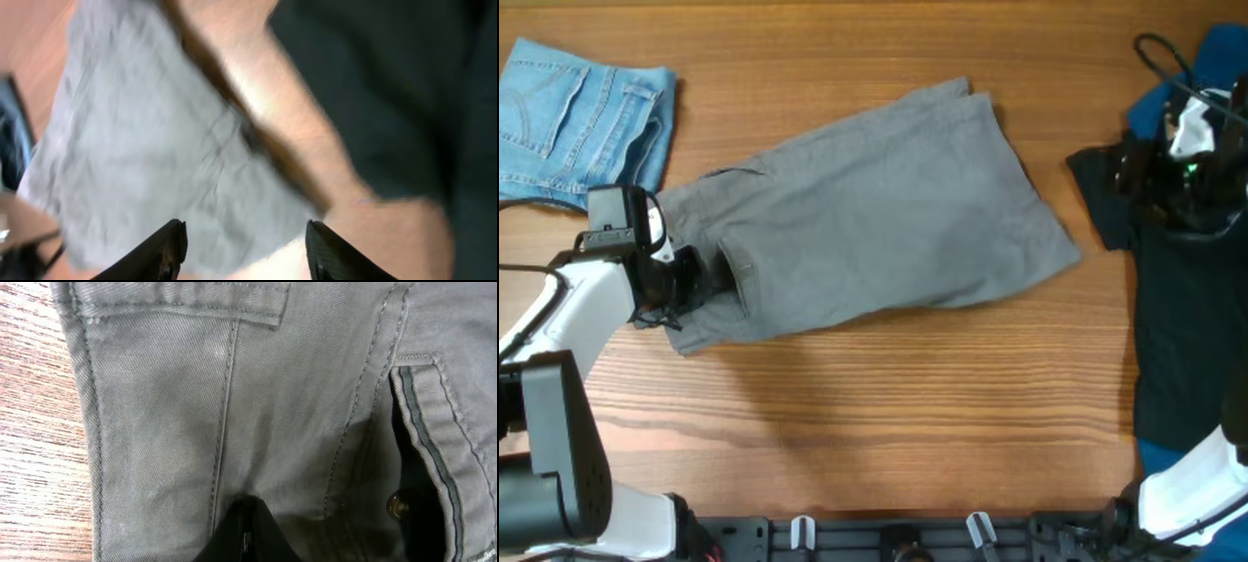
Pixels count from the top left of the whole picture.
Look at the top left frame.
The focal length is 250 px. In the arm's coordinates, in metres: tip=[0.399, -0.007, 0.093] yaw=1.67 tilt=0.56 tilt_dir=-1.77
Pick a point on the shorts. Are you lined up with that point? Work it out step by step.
Shorts: at (148, 147)
Spot straight below the gripper: (321, 154)
Offset right in the image ≈ -0.200 m
Offset up in the image ≈ -0.031 m (measured parallel to the ground, though from here the point appears above the landing spot)
Image right, in the arm's axes = (cos(yaw), sin(yaw)) = (cos(1.67), sin(1.67)) = (-0.099, 0.995)
Image up, in the arm's axes = (-sin(yaw), cos(yaw)) = (-0.995, -0.099)
Move = offset right · image right + offset up · image up = -0.200 · (-0.099, 0.995) + (-0.031) · (-0.995, -0.099) = (0.051, -0.196) m
New position = tip + move = (0.399, -0.007) + (0.051, -0.196) = (0.450, -0.203) m
Distance to move = √(0.051² + (-0.196)²) = 0.203 m
Lined up (within 0.02 m)? 0.203 ≥ 0.02, so no
